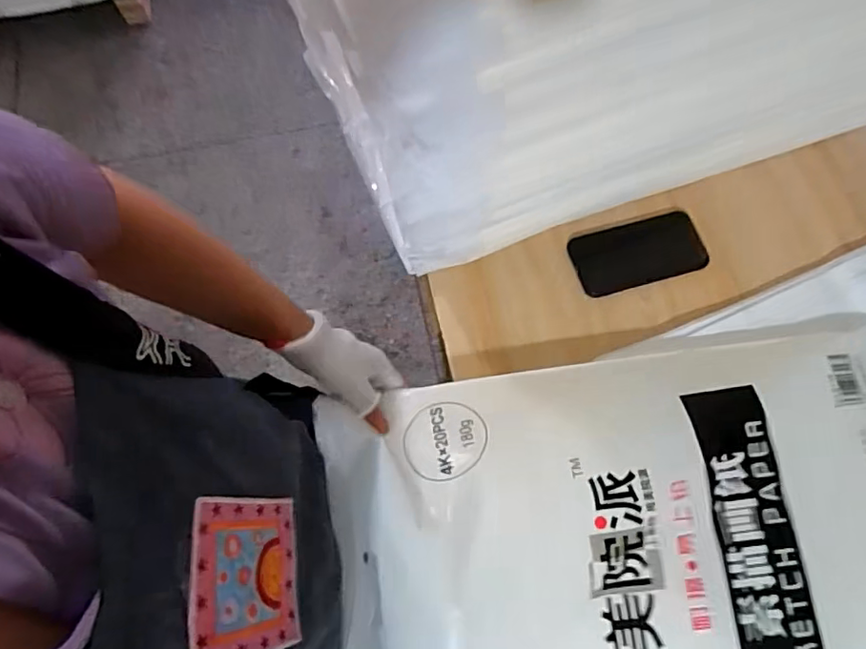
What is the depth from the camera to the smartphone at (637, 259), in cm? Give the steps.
Edges: (574, 270), (699, 235)
Actual size parallel to the image plane: about 15.0 cm
Apparent size = sqrt((699 - 574)^2 + (270 - 235)^2) = 130 px
Focal length: about 570 px
Depth = focal length * actual size / apparent size = 570 * 15.0 / 130 = 65.8 cm
